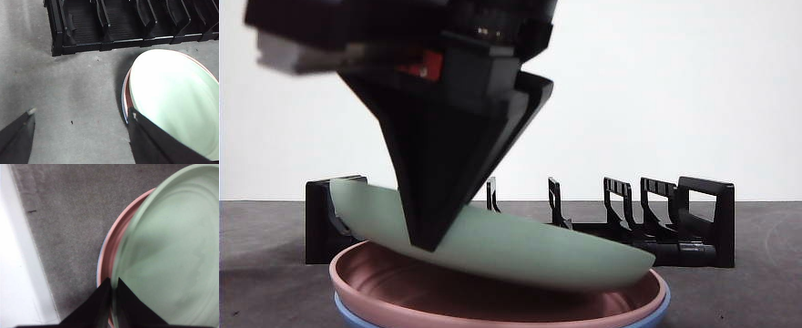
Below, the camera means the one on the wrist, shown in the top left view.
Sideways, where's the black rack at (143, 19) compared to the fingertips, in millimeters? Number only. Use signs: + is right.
+115
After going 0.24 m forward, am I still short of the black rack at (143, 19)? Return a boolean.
true
